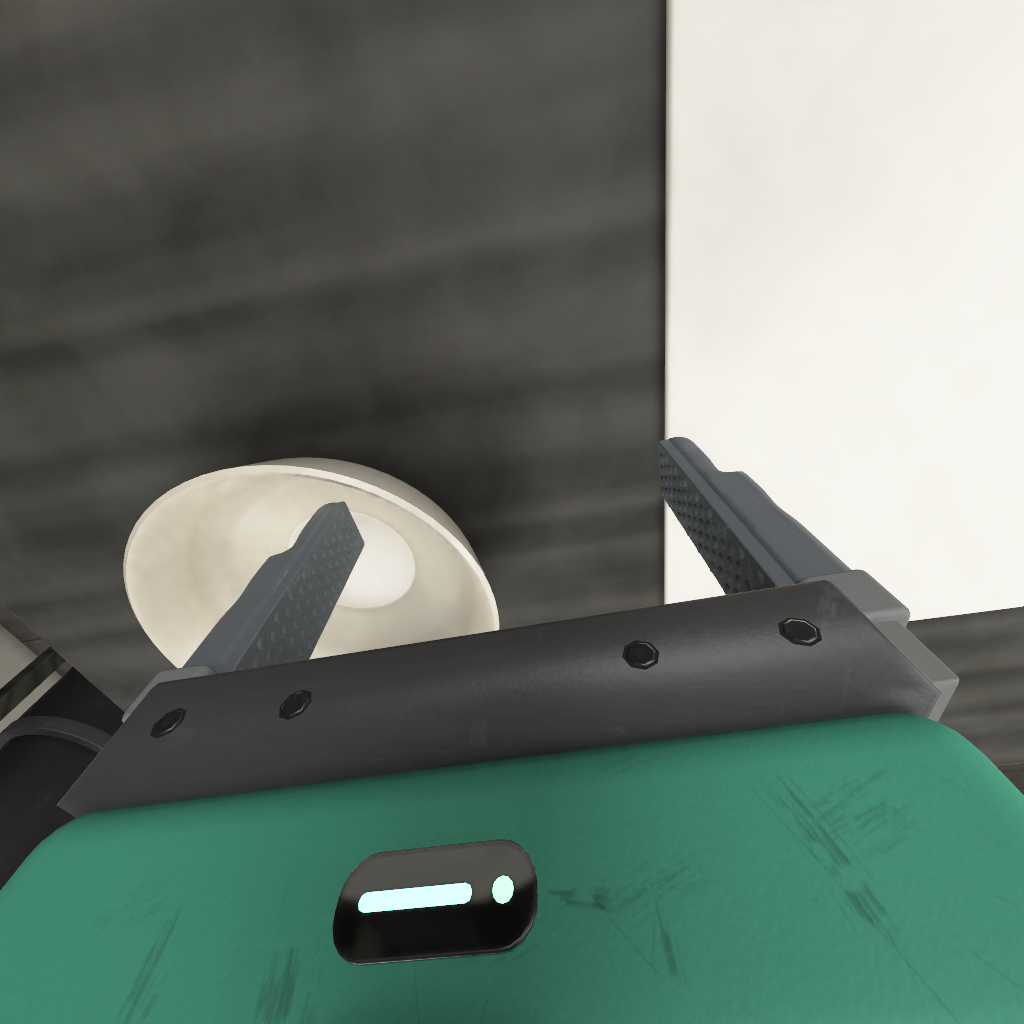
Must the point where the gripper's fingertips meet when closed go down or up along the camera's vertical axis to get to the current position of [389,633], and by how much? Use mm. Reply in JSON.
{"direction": "down", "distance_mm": 73}

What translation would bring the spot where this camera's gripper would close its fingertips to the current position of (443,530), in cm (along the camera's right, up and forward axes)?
(-2.1, -1.3, 0.0)

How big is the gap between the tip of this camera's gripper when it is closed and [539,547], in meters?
0.074

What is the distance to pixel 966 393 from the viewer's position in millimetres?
175

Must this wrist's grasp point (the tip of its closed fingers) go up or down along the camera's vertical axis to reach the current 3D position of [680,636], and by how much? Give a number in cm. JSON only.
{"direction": "down", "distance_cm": 2.3}

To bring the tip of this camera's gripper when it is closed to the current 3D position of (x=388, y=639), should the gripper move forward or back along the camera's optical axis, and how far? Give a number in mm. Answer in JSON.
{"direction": "forward", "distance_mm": 81}

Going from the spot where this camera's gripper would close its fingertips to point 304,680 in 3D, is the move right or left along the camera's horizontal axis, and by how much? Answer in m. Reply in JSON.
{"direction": "left", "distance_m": 0.029}

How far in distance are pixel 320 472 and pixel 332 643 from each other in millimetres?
131

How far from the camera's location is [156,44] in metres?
0.124

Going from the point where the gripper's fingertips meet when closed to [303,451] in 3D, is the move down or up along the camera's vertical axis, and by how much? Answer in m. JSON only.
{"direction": "up", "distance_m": 0.021}

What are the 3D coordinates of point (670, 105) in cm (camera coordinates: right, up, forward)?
(4.8, 12.4, 12.9)

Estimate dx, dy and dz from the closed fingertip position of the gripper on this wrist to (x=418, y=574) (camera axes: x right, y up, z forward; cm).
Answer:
(-4.4, -3.8, 6.5)

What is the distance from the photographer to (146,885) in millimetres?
45

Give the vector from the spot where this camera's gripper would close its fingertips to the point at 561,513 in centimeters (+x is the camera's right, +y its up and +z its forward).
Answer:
(2.8, -0.7, 5.6)

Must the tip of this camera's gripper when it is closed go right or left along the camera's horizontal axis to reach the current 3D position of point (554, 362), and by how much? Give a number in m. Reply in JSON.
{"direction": "right", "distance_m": 0.021}

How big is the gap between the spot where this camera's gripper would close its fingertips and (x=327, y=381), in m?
0.090

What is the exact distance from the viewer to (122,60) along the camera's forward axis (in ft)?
0.412

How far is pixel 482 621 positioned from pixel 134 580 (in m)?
0.138

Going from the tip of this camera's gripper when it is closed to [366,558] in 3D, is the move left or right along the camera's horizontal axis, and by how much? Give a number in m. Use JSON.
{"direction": "left", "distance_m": 0.070}

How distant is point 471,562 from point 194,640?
14.1 centimetres
